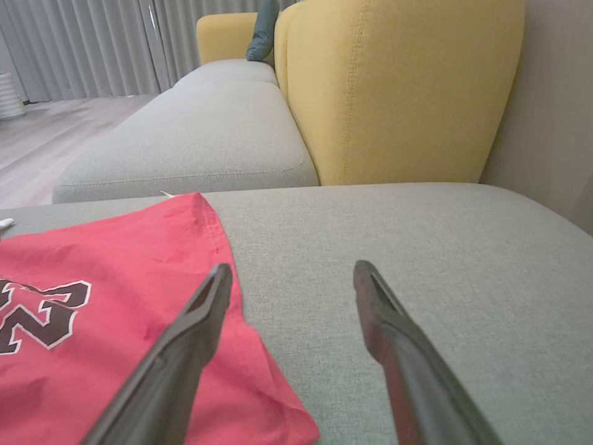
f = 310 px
Prompt: What's the distance to the spot at pixel (61, 301) from the camera position in centimeters? Format: JSON
Response: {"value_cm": 23.8}

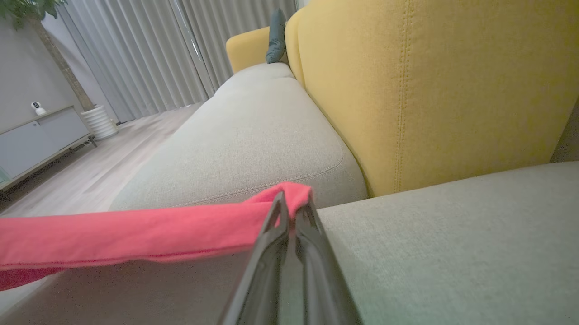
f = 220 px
Prompt: What's the distance to the spot at pixel (228, 273) from the camera position in centimeters? Format: JSON
Response: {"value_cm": 21.0}

